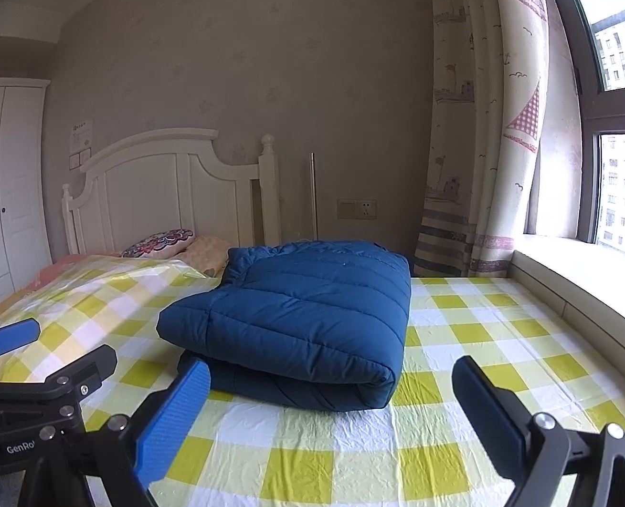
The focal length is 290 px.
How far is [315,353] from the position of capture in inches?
8.70

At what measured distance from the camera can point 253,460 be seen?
0.183 metres

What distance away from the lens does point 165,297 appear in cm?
50.7

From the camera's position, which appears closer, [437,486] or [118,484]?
[118,484]

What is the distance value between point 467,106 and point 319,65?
2.080 feet

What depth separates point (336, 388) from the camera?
0.232 meters

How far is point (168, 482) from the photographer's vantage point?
15.2 centimetres

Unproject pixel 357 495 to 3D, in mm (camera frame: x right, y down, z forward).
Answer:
(28, 162, 149)

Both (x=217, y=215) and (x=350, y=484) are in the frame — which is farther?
(x=217, y=215)

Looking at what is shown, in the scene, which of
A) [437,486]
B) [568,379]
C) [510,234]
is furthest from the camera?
[510,234]

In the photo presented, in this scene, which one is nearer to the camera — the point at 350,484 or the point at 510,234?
the point at 350,484

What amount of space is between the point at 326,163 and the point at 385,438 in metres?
1.103

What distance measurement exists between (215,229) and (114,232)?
0.668 metres

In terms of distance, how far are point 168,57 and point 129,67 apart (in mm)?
297

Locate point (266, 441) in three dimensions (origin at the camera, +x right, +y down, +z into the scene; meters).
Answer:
(-0.040, 0.151, 0.203)

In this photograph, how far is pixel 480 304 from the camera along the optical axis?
42.4 cm

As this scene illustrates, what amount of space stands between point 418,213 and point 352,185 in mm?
295

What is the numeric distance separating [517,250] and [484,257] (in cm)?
8.0

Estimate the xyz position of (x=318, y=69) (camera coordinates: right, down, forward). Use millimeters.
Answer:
(12, -783, 1083)

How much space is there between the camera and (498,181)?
532mm

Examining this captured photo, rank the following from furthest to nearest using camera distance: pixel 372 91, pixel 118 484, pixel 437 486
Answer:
pixel 372 91 → pixel 437 486 → pixel 118 484

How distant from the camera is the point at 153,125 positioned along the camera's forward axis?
1.228m

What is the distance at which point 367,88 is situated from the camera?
3.525 ft
